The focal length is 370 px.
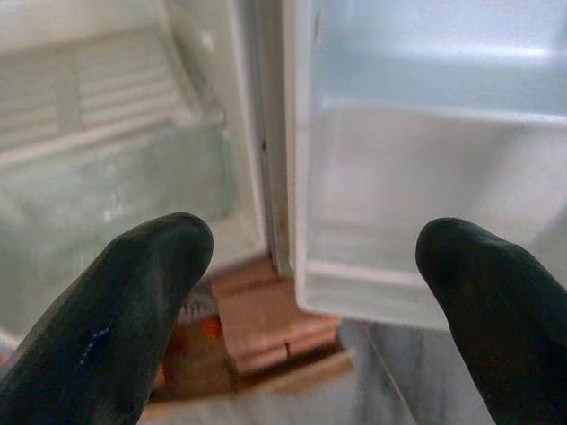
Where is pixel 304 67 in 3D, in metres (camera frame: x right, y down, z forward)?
(0.013, -0.092, 0.232)

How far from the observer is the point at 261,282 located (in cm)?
63.2

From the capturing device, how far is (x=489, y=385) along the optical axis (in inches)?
2.92

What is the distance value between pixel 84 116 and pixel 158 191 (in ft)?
0.486

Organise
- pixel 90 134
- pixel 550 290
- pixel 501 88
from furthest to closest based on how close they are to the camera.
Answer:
pixel 90 134 → pixel 501 88 → pixel 550 290

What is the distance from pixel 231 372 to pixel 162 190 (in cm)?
37.6

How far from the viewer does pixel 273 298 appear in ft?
2.019

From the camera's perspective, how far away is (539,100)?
24.4 centimetres

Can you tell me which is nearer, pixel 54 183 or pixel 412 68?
pixel 412 68

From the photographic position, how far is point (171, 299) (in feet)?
0.268

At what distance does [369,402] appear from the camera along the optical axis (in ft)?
2.283

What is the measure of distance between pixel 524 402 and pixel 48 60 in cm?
66.1

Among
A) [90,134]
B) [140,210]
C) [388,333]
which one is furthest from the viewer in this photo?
[388,333]

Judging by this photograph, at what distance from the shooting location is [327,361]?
0.678 meters

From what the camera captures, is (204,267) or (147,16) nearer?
(204,267)

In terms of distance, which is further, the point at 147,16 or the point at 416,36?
the point at 147,16

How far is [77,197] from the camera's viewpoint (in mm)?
510

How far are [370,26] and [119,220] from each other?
46.5cm

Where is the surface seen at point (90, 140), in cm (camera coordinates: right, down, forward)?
(-23.5, -8.8, 44.2)

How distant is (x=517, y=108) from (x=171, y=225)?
0.253 metres

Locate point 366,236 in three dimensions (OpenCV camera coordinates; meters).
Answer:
(0.102, 0.029, 0.449)

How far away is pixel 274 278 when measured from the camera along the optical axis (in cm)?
63.5

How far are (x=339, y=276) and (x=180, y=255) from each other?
0.366m
